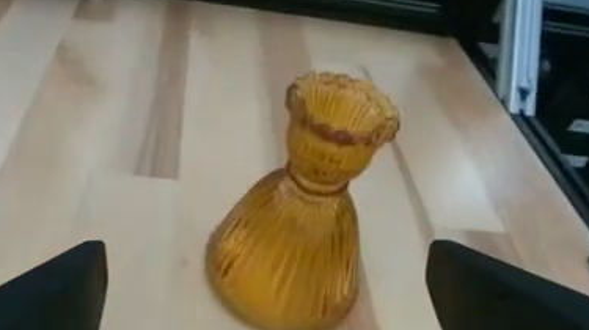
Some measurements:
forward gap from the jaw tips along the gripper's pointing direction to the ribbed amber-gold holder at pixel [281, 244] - 9 centimeters
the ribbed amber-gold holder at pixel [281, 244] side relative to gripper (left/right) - right
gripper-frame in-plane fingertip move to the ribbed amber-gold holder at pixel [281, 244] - right by 1 centimeter, down by 4 centimeters
